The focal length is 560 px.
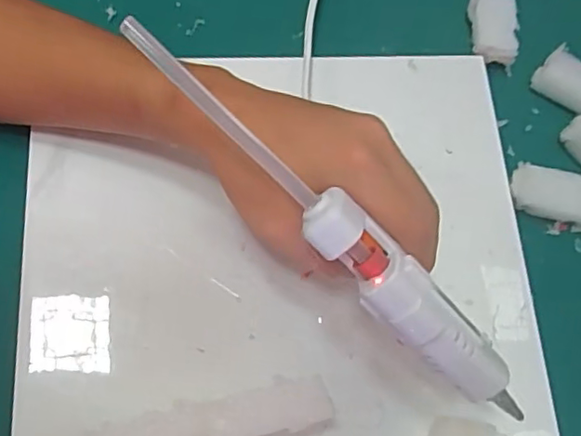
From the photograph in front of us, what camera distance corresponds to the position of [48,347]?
0.295 m

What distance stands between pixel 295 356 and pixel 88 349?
0.383 feet

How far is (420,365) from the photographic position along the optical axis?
328 millimetres

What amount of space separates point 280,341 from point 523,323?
0.143 meters

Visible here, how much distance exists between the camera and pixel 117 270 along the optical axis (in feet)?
1.061

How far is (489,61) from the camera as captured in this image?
16.82 inches

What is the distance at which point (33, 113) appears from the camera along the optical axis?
325 mm

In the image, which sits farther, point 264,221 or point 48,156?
point 48,156

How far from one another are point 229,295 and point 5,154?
0.568 ft

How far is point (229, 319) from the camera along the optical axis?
0.319m

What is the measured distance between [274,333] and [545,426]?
0.158 m

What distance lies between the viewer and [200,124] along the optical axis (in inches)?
11.31

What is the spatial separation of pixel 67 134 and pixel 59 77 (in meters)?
0.059

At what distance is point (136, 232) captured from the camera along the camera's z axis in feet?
1.096

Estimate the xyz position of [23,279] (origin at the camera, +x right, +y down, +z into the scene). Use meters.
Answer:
(-0.158, 0.037, 0.312)

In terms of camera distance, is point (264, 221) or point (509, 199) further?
point (509, 199)

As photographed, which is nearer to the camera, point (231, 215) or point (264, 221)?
point (264, 221)

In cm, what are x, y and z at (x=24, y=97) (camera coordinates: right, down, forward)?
(-15.1, -6.6, 31.1)

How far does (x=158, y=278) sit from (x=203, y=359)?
0.056 meters

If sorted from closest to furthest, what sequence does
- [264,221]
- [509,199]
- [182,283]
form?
[264,221], [182,283], [509,199]

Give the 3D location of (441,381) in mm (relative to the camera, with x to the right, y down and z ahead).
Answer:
(83, 95, 326)

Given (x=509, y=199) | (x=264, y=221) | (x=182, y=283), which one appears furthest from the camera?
(x=509, y=199)

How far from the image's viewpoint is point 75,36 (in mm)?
306
